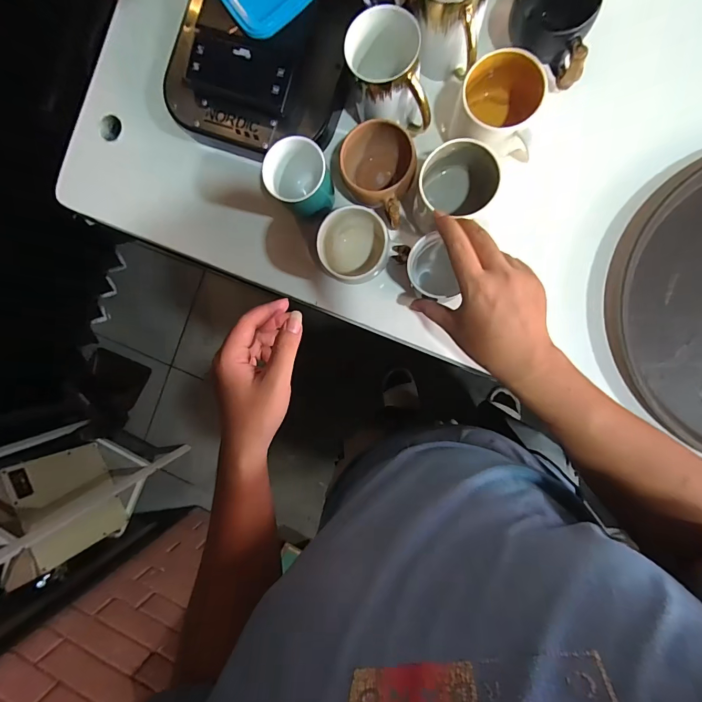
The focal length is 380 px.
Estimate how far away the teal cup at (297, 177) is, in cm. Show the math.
Edge pixels: (299, 136), (299, 216)
Real size ≈ 9.1 cm
Size in pixels = 216 − 136 = 80 px
Depth = focal length × real size / size in pixels = 380 × 9.1 / 80 = 43.2 cm
